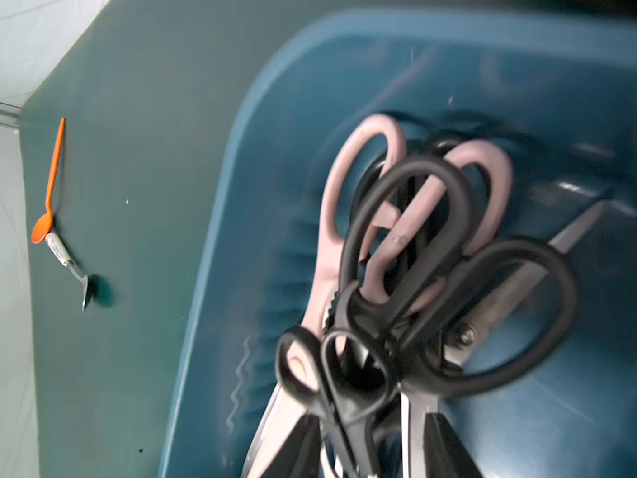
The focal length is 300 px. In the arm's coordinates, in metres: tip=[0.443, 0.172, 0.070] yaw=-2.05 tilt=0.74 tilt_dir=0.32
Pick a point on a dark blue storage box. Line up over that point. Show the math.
Dark blue storage box: pixel (211, 279)
Going straight down, the gripper lands at: (397, 408)
Error right in the picture ≈ -0.070 m
Error up in the picture ≈ 0.046 m
Picture right, in the arm's axes = (cos(yaw), sin(yaw)) = (cos(-2.05), sin(-2.05)) = (-0.461, -0.887)
Picture up, in the arm's axes = (-sin(yaw), cos(yaw)) = (0.887, -0.461)
Move = error right × picture right + error up × picture up = -0.070 × (-0.461, -0.887) + 0.046 × (0.887, -0.461) = (0.073, 0.041) m
New position = tip + move = (0.443, 0.172) + (0.073, 0.041) = (0.516, 0.213) m
Length of the move = √(0.073² + 0.041²) = 0.084 m
Already lined up (within 0.02 m)? 0.084 ≥ 0.02, so no
